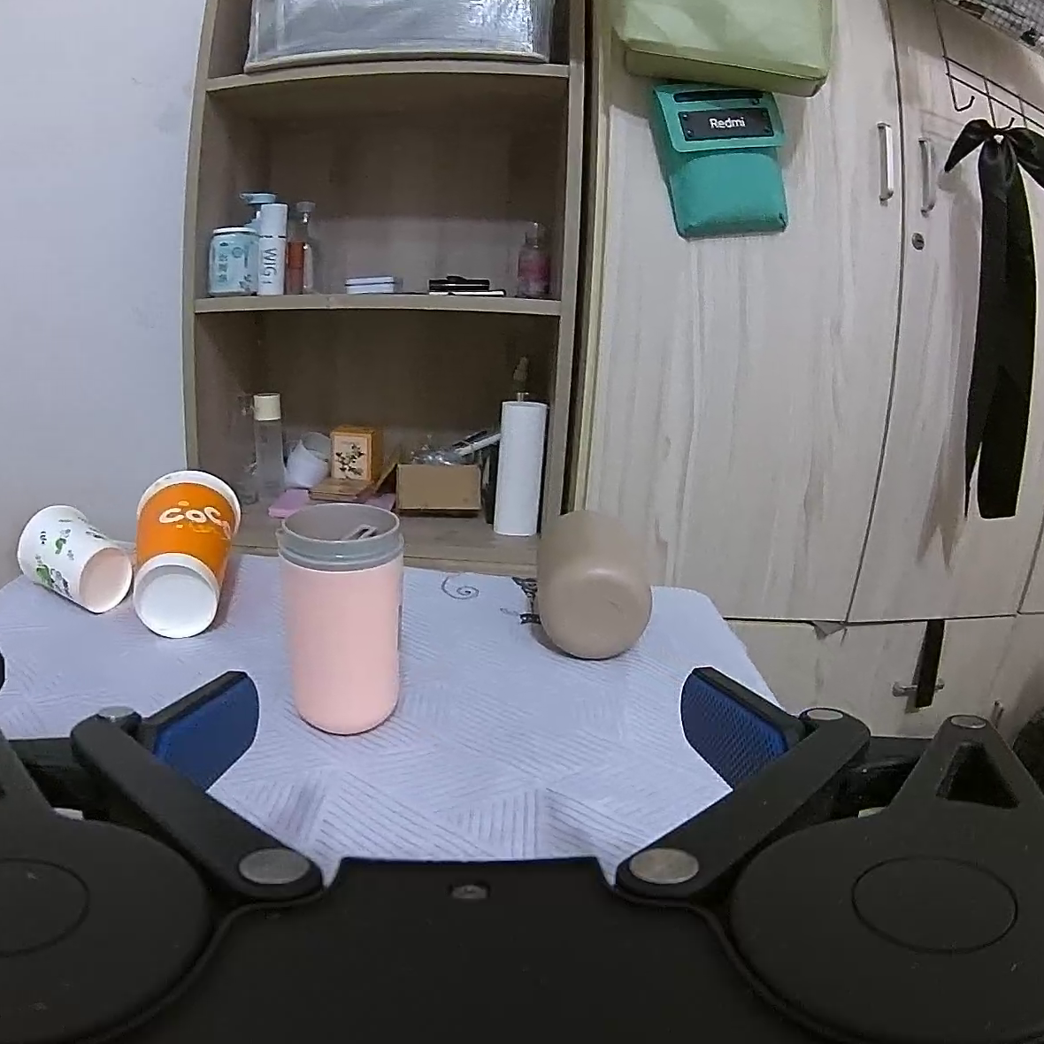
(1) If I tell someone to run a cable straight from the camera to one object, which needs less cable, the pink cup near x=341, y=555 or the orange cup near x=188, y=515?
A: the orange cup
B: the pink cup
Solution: B
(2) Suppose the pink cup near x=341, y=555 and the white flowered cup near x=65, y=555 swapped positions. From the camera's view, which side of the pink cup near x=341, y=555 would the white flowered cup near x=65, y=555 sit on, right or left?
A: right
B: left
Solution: A
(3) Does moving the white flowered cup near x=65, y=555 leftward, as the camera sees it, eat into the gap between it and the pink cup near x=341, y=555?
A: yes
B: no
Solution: B
